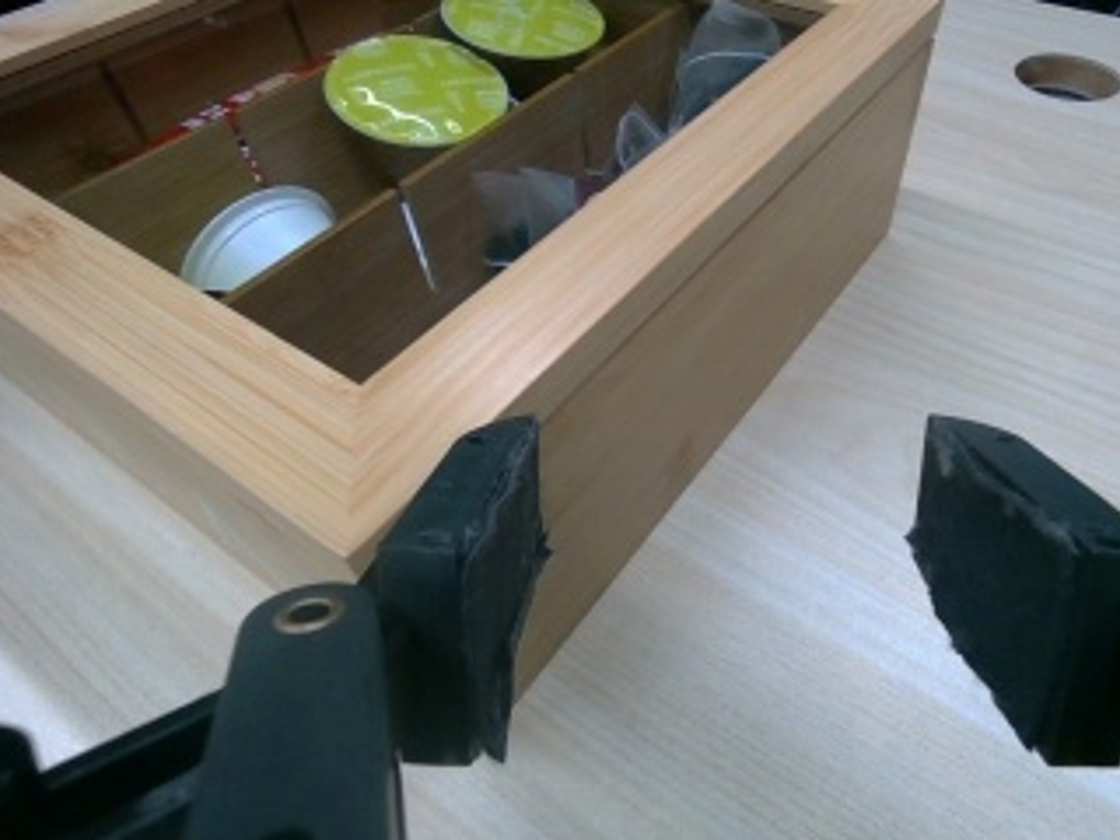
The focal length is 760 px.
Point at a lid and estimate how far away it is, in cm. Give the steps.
Pixel: (414, 92)
Edges: (327, 91), (505, 91)
Span in pixels = 505 - 327 = 178 px
Actual span ≈ 5.2 cm
Distance = focal length × actual span / span in pixels = 760 × 5.2 / 178 = 22.2 cm
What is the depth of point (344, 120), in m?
0.217
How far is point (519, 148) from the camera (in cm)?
21.3
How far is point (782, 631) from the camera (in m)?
0.188
